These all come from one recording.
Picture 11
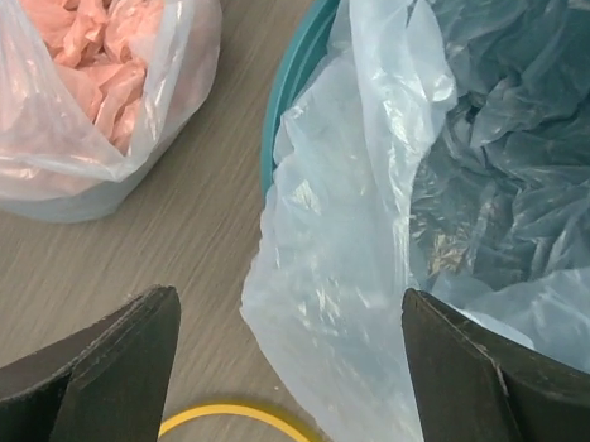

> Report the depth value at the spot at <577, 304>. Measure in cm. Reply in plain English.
It's roughly 19.4 centimetres from the lens.
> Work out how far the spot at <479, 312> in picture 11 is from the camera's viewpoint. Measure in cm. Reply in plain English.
Its depth is about 21.3 centimetres.
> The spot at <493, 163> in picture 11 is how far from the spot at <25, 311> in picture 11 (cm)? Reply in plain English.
Approximately 51.1 centimetres.
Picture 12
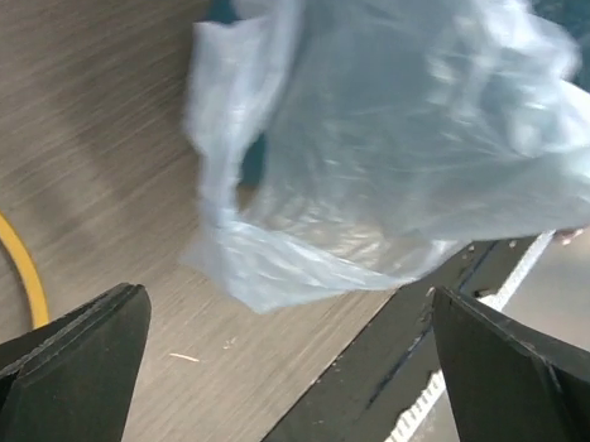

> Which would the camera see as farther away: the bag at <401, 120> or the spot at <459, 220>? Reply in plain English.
The spot at <459, 220>, it's more distant.
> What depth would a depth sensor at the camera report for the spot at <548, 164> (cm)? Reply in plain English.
Maybe 17.9 centimetres.
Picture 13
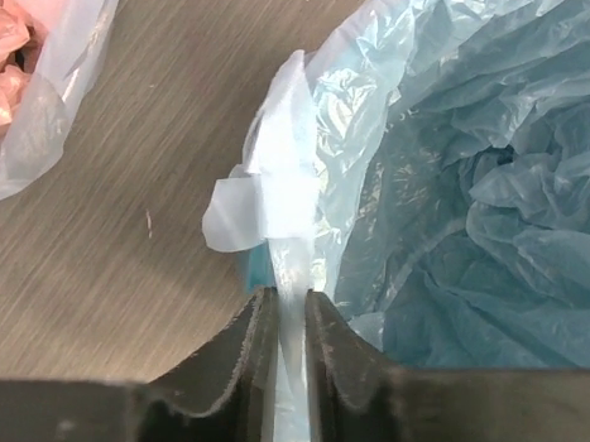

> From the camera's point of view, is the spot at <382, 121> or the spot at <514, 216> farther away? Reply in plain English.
I'd go with the spot at <514, 216>.
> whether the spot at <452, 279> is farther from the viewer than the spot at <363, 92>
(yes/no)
Yes.
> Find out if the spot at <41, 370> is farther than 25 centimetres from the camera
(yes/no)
Yes.
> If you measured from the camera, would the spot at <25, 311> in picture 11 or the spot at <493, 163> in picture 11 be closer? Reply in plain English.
the spot at <493, 163> in picture 11
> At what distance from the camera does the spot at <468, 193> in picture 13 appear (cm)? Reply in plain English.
I'd say 34.6 centimetres.
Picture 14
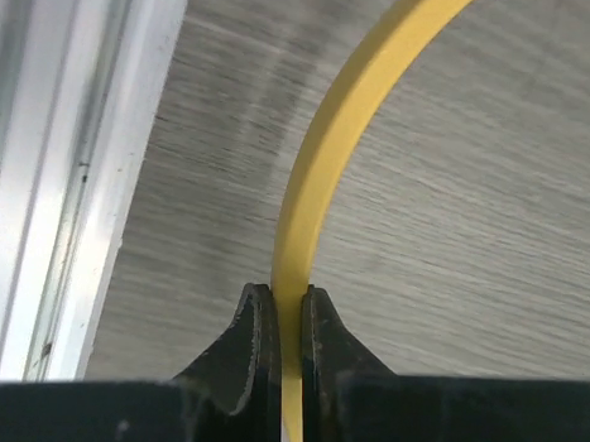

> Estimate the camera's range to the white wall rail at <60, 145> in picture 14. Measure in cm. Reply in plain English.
Around 16.9 centimetres.
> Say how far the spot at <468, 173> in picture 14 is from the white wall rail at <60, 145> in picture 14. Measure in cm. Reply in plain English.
Looks like 14.5 centimetres.
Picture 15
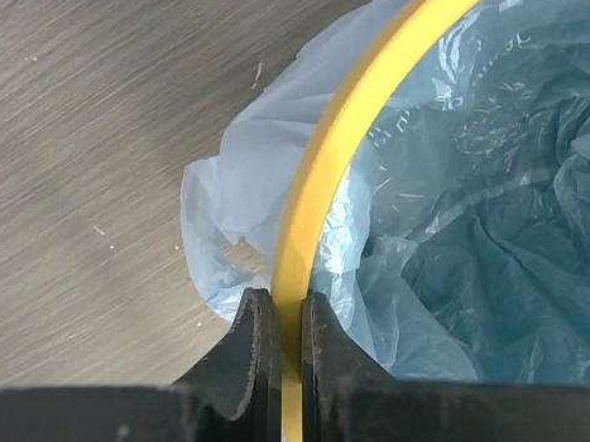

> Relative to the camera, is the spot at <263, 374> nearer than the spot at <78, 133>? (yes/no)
Yes.
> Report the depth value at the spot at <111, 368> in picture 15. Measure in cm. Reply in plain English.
I'd say 45.3 centimetres.
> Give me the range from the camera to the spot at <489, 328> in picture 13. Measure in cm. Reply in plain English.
Looks like 31.6 centimetres.
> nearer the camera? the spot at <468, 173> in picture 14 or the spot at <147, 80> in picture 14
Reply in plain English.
Closer: the spot at <147, 80> in picture 14
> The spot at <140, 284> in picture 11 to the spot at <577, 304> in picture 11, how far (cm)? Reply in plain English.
Around 43.5 centimetres, point to point.
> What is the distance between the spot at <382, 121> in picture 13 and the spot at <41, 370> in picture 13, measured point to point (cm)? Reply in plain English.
About 35.2 centimetres apart.
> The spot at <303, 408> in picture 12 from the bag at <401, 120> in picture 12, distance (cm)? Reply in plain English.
Looks like 31.9 centimetres.
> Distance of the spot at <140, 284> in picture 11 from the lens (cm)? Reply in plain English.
52.8 centimetres, roughly.
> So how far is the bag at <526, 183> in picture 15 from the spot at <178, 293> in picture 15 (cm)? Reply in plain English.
It's about 29.5 centimetres.
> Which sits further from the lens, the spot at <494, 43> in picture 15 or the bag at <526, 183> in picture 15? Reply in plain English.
I'd go with the bag at <526, 183> in picture 15.
